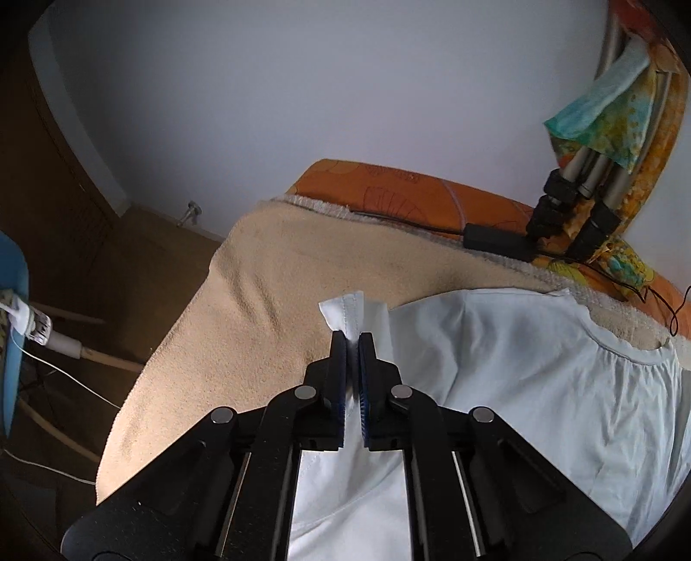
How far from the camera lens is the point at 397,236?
0.210 meters

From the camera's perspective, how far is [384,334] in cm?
13.7

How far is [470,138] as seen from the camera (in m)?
0.211

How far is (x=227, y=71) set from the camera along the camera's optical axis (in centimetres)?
25.0

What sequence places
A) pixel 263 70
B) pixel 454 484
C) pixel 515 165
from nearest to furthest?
pixel 454 484 → pixel 515 165 → pixel 263 70

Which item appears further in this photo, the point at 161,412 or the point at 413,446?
the point at 161,412

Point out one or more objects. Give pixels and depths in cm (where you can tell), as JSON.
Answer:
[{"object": "blanket", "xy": [259, 294], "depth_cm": 19.8}, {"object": "blue chair", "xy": [13, 337]}, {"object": "white garment", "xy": [518, 371], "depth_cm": 13.1}, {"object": "orange bedding", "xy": [389, 181], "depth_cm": 27.2}, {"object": "black adapter", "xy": [492, 240], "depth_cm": 19.7}]

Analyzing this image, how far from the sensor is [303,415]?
7.4 cm

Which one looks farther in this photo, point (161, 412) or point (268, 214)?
point (268, 214)

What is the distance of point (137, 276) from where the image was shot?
0.726m

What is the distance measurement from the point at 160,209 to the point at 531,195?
3.546ft

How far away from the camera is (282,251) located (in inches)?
8.58

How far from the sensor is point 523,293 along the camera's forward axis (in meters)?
0.160

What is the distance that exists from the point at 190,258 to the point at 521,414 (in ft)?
2.818

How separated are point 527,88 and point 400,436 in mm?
251

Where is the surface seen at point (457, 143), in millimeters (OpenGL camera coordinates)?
(109, 127, -222)

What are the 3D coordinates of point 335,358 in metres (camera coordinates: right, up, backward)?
(-0.004, -0.034, -0.100)

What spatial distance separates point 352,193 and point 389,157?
0.064m
